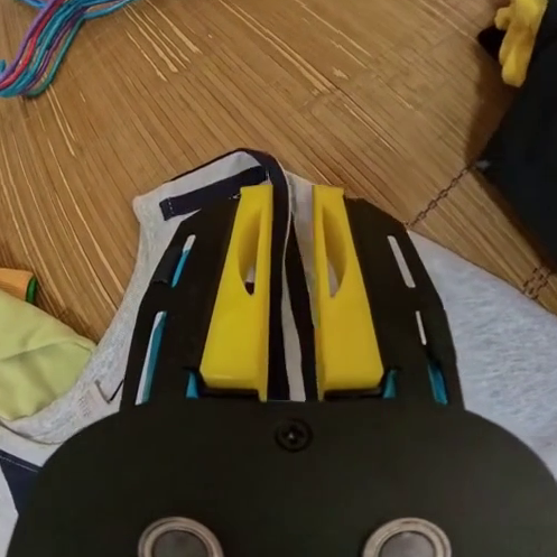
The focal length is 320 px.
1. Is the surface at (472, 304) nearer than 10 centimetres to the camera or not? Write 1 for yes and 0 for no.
0
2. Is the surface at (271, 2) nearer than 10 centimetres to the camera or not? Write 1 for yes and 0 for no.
0
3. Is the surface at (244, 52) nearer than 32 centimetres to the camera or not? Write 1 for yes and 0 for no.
1
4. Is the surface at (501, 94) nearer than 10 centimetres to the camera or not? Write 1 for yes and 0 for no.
0
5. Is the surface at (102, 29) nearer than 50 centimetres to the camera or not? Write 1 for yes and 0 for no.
1
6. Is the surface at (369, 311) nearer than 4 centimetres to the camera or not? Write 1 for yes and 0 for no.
0
